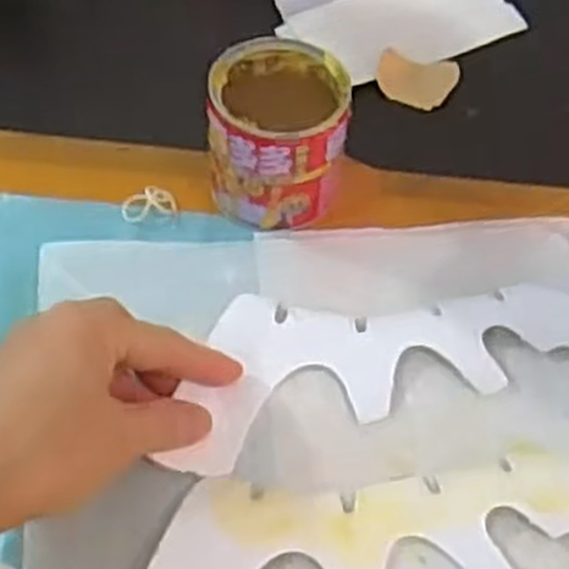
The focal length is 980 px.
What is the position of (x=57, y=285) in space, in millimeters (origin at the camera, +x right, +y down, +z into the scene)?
(-103, 0, 445)

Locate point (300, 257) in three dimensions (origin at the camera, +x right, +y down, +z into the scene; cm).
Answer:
(0.8, -1.3, 46.9)

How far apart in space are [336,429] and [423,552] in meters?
0.064

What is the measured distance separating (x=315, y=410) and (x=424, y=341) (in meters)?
0.059

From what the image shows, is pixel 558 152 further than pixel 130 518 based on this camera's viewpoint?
Yes

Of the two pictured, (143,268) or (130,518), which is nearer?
(130,518)

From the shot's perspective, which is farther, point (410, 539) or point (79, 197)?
point (79, 197)

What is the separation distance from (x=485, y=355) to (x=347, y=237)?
0.295 ft

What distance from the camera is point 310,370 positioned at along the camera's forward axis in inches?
17.11

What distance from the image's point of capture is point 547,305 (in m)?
0.456

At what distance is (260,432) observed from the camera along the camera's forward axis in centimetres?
41.8

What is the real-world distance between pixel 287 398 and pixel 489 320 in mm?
101

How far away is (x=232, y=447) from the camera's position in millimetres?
412

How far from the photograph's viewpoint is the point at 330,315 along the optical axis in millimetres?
448

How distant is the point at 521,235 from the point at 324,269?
101mm

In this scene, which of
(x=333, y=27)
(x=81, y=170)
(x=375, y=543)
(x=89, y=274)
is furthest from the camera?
(x=333, y=27)

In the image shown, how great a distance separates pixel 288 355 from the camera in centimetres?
43.6

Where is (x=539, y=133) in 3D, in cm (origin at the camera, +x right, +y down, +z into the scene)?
(14.1, -8.4, 53.6)

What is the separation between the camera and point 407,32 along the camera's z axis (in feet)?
1.872

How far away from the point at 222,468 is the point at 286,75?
0.190 m

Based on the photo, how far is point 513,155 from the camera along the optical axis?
1.729ft

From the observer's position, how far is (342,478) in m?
0.410

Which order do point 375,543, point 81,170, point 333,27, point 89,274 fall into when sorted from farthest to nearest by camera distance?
point 333,27
point 81,170
point 89,274
point 375,543
